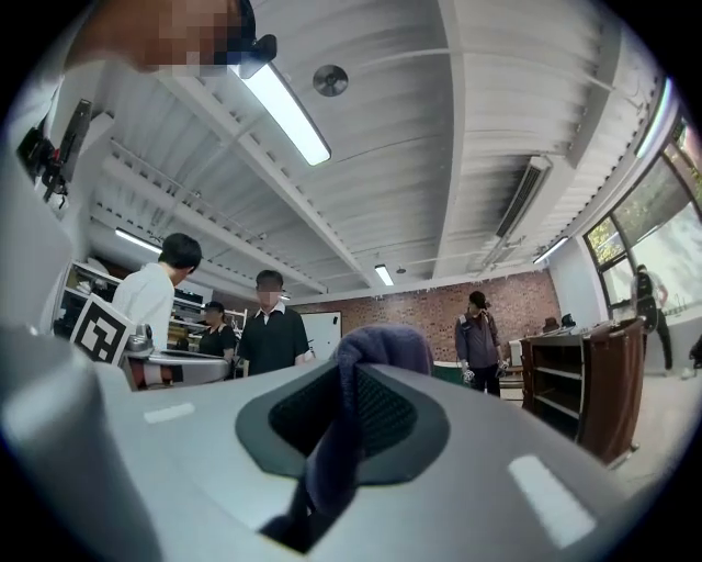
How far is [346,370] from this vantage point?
0.319ft

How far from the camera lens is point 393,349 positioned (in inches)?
4.11

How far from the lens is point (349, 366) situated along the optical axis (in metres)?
0.098

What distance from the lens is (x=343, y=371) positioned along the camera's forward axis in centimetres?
9.7

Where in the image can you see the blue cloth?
(377, 349)
